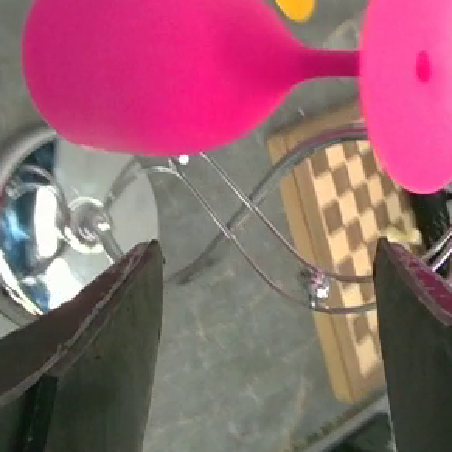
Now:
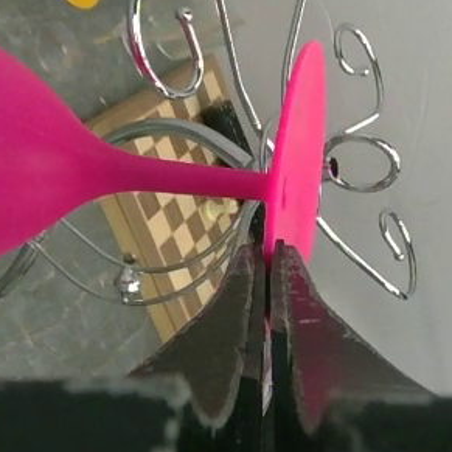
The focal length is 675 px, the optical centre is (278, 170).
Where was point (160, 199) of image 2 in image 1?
[344, 217]
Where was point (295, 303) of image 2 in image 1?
on the gripper
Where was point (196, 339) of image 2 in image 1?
on the gripper
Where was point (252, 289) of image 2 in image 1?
on the gripper
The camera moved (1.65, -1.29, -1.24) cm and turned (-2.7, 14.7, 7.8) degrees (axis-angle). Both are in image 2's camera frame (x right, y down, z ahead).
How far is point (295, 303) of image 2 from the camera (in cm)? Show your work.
In image 1: it moves with the camera, so can't triangulate
Depth by eye ≈ 10.3 cm
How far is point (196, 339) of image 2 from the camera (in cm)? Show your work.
In image 1: it moves with the camera, so can't triangulate
Depth by eye ≈ 9.1 cm
